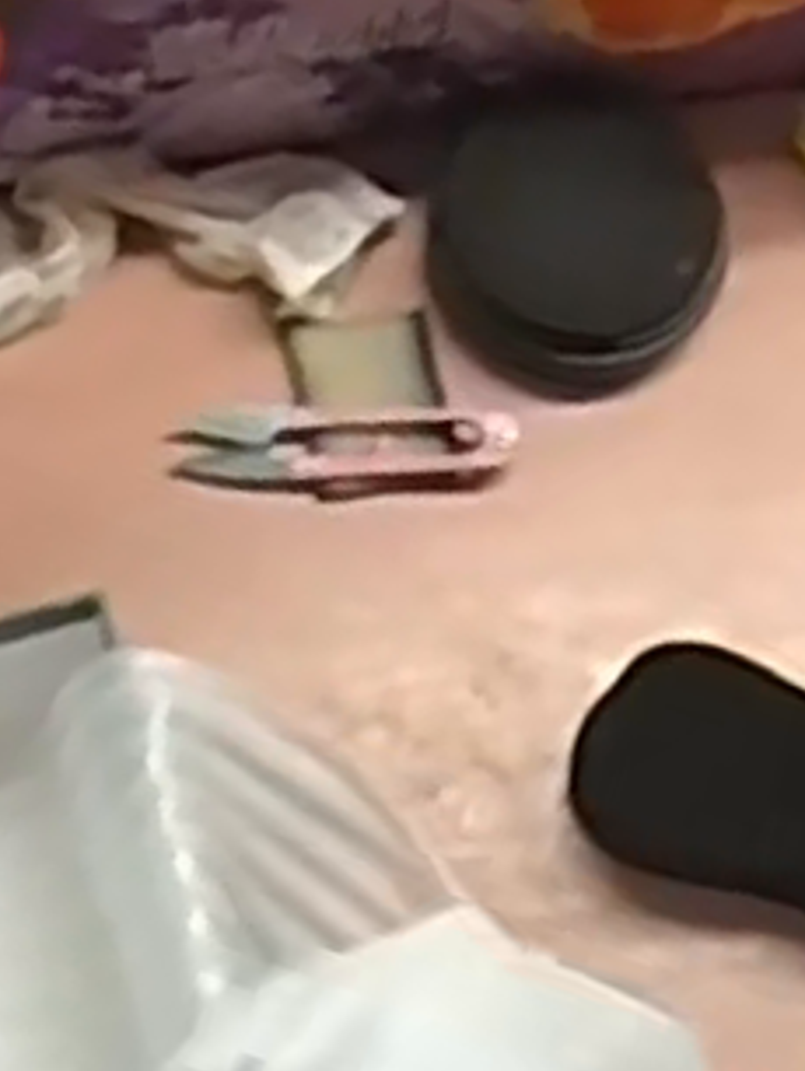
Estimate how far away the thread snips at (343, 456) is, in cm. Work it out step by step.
Endpoints: (176, 460), (513, 454)
True size ≈ 10.4 cm
Size in the image = √((513 - 176)² + (460 - 454)²) = 337 px
Focal length ≈ 2290 px
Depth = focal length · true size / size in the image = 2290 · 10.4 / 337 = 70.7 cm
